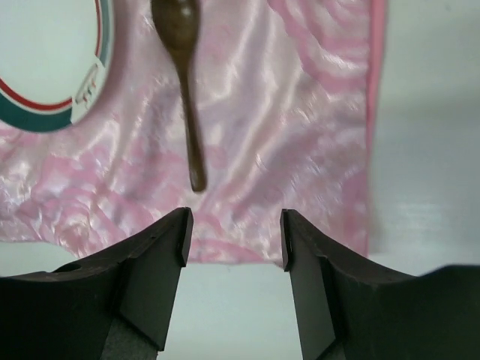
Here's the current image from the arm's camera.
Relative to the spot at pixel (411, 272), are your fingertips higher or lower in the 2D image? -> In the 2D image, the fingertips appear higher than the spot at pixel (411, 272).
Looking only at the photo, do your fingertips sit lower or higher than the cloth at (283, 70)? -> In the photo, the fingertips appear lower than the cloth at (283, 70).
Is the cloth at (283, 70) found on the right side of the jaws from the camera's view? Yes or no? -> yes
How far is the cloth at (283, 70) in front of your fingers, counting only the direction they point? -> 4.1 inches more.
